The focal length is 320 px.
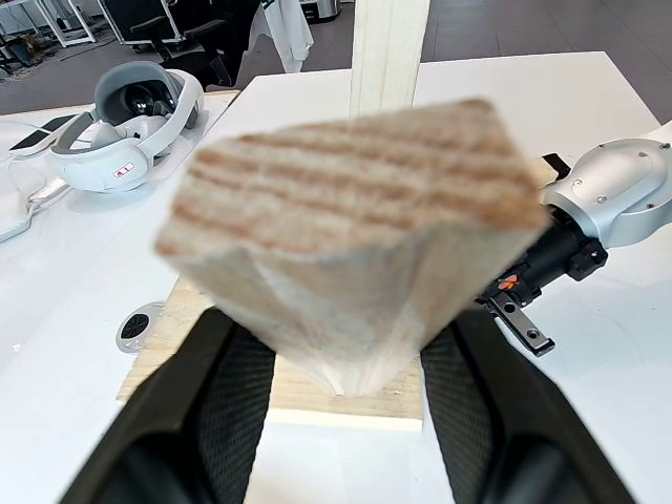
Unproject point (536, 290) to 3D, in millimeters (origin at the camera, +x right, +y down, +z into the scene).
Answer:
(131, 10, 216)

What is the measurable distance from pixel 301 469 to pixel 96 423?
0.596 feet

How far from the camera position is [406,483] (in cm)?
21.1

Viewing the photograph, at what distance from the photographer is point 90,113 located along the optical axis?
1.807ft

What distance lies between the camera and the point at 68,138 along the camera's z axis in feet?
1.69

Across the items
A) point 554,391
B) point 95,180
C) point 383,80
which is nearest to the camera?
point 554,391

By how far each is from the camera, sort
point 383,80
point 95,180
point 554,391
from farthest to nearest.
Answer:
point 95,180, point 383,80, point 554,391

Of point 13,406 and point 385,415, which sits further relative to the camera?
point 13,406

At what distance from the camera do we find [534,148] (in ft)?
1.36

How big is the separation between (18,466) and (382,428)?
0.973ft

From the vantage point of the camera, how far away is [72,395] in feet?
0.93

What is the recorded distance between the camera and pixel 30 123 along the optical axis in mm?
730

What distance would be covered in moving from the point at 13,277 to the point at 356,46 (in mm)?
505

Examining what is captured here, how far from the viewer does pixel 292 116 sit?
0.56 m

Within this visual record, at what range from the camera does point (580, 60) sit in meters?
0.55

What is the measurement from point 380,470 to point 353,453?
0.02 m

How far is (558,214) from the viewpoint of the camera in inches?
8.40

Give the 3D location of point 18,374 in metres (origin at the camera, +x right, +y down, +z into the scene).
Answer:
(-0.318, 0.097, 0.307)

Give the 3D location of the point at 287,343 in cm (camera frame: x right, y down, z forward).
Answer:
(-1.3, 1.6, 7.5)

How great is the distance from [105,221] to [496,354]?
1.773ft

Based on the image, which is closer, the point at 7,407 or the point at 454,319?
the point at 454,319

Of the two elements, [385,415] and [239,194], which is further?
[385,415]
